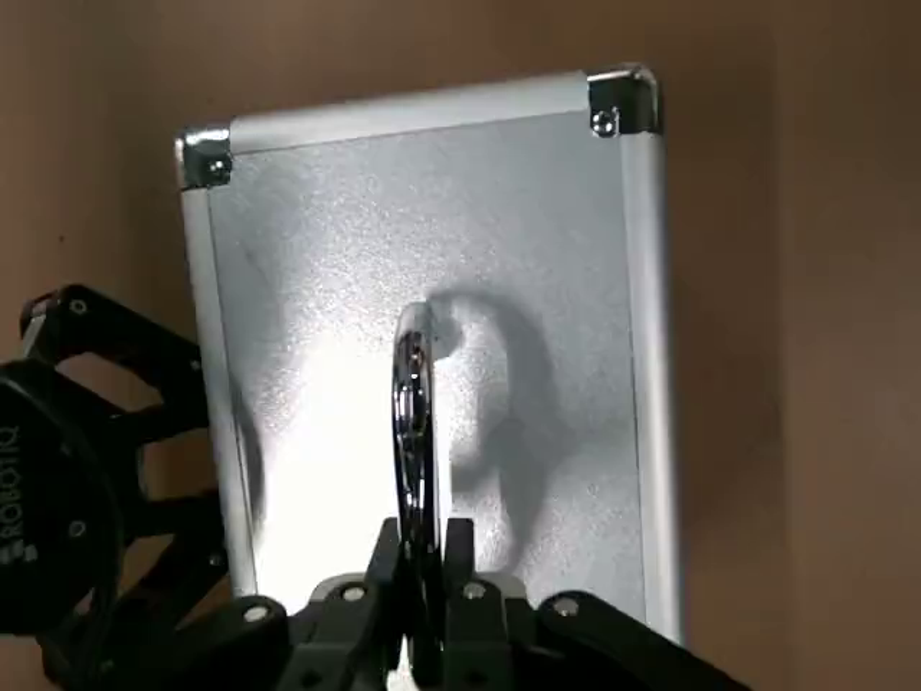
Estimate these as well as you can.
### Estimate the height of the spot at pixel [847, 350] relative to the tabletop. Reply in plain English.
It's 0.0 cm up.

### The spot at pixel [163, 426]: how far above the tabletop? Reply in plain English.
It's 14.0 cm up.

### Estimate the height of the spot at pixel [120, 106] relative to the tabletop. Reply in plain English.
Its height is 0.0 cm.

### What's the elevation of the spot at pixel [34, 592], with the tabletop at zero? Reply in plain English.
It's 18.8 cm up.

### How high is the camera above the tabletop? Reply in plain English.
It's 32.7 cm up.

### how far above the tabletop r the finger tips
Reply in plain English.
I'd estimate 18.1 cm.

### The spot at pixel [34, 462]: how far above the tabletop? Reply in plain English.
It's 18.0 cm up.

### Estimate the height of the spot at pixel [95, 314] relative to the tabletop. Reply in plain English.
It's 14.6 cm up.

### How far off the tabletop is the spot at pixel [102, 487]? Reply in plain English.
Its height is 17.0 cm.

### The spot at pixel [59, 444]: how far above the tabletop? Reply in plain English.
It's 17.5 cm up.

